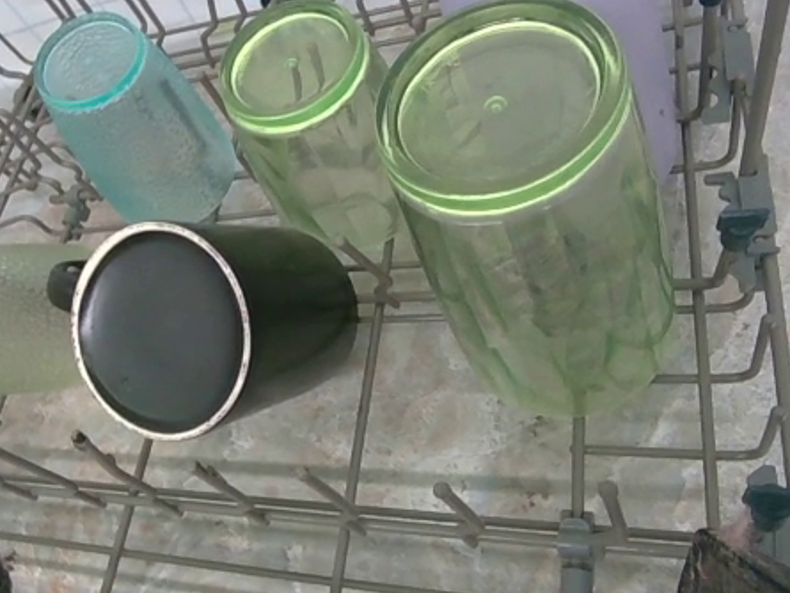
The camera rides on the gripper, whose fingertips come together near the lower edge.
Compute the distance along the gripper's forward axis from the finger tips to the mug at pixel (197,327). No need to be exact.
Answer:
about 0.15 meters
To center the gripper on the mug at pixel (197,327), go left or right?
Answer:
left
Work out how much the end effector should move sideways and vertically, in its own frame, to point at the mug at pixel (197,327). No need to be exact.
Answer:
left: 0.05 meters, down: 0.04 meters
